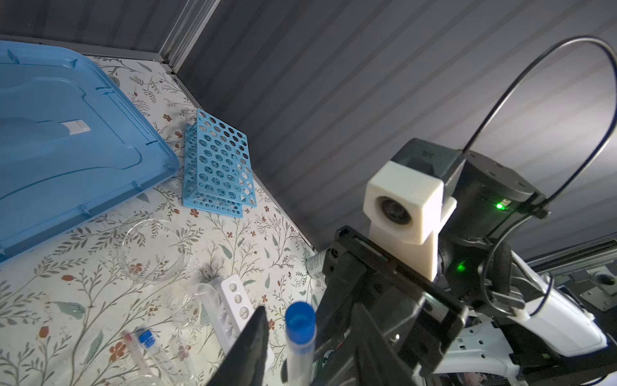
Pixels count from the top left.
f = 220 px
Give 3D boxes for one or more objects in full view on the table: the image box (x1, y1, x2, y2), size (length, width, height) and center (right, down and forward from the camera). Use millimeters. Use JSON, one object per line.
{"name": "blue plastic tray", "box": [183, 109, 256, 217], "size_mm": [192, 124, 58], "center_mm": [-198, -54, 469]}

